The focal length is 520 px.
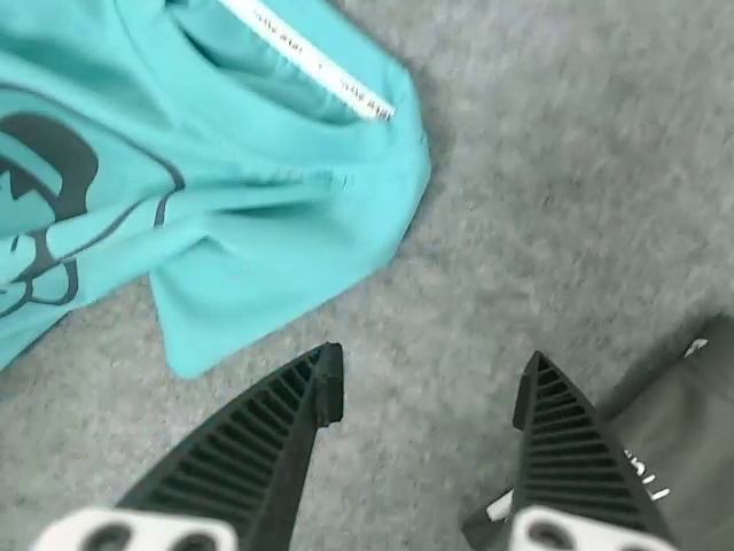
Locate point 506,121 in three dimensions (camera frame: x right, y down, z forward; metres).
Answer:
(0.059, -0.072, 0.240)

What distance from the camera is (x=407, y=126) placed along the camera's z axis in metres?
0.228

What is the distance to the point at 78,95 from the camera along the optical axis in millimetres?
220

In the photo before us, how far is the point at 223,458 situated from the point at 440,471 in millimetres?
197

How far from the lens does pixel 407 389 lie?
0.256m

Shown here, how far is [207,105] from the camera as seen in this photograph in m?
0.229

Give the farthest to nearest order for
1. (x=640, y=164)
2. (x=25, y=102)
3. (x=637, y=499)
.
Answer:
(x=640, y=164) > (x=25, y=102) > (x=637, y=499)

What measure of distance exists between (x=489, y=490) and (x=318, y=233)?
6.24 inches

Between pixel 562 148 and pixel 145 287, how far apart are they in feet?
0.671

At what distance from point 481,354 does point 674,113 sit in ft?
0.480

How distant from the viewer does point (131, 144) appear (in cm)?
22.7

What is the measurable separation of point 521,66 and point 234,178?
0.140 meters

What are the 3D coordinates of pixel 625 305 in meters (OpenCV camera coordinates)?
(0.123, 0.015, 0.258)

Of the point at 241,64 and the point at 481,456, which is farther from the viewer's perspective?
the point at 481,456

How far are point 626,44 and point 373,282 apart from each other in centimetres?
16.0

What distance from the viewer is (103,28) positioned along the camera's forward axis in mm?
221

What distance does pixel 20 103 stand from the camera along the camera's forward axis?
221mm

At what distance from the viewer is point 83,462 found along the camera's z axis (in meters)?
0.249

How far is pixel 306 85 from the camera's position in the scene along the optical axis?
0.759 ft

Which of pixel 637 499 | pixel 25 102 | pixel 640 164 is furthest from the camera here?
pixel 640 164

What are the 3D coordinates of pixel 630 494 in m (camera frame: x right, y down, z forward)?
(0.040, 0.034, 0.082)

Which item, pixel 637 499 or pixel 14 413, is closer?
pixel 637 499

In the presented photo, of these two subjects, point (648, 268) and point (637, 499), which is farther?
point (648, 268)
